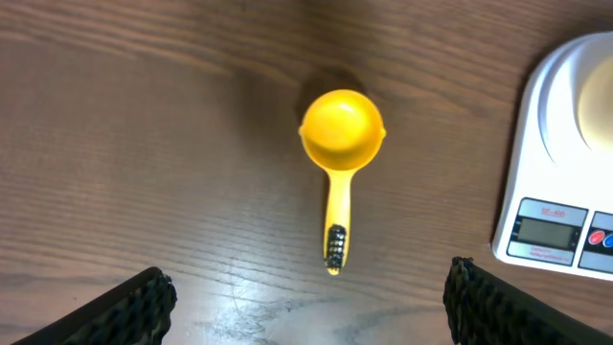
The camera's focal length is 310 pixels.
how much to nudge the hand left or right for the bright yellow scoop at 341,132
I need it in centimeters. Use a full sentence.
Lining my fingers up with the bright yellow scoop at 341,132 takes a sideways move of 2.7 cm right.
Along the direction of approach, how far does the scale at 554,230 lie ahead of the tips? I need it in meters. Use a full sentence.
Moving straight along its axis, the tool tip reaches the level of the scale at 554,230 after 0.154 m.
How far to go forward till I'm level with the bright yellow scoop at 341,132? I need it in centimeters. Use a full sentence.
To be level with the bright yellow scoop at 341,132, the gripper must still advance 18.3 cm.
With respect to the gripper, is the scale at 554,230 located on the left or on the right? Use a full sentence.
In this image, the scale at 554,230 sits on the gripper's right.
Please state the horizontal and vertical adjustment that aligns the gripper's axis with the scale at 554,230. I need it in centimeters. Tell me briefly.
You'd move 21.9 cm right and 9.4 cm down.
